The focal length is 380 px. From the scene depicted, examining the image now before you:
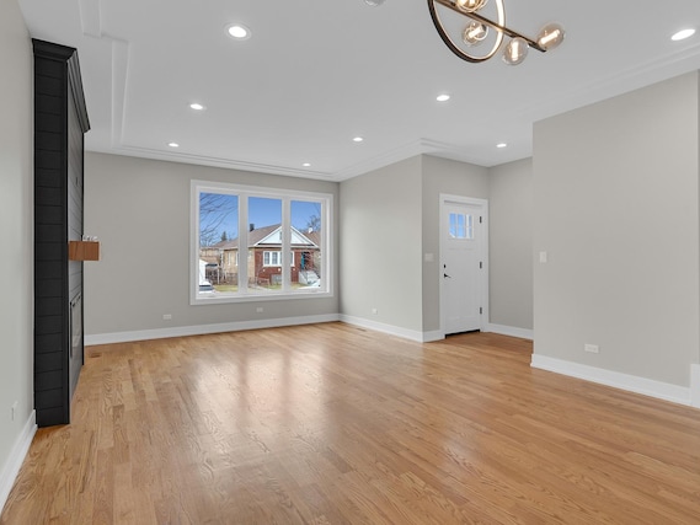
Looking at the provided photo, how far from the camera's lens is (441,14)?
245 centimetres

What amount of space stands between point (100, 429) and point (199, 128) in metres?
3.35

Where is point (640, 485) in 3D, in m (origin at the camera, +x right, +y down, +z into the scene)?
(1.52, 1.17, 2.06)

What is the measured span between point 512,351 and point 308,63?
4188 mm

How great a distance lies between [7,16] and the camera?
2.07 m

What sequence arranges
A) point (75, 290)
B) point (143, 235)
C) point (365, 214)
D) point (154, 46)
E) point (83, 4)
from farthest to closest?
point (365, 214), point (143, 235), point (75, 290), point (154, 46), point (83, 4)

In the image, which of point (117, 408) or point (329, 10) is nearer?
point (329, 10)

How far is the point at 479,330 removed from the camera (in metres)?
6.40

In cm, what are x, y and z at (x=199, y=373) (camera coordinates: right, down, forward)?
(-159, 117, 399)

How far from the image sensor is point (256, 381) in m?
3.73

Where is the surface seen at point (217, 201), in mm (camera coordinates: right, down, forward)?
(-2237, -1033, 6350)

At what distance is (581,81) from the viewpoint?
343cm

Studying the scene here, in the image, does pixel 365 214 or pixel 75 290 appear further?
pixel 365 214

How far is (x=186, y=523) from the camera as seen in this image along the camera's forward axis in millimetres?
1720

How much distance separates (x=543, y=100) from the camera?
12.5ft

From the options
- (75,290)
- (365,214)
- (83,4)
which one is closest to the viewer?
(83,4)

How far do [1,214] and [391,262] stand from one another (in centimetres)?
485

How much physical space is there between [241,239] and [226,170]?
117 cm

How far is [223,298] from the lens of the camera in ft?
20.5

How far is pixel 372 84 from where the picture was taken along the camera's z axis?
3.46 m

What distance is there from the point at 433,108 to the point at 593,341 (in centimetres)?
282

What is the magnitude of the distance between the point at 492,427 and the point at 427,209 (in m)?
3.44
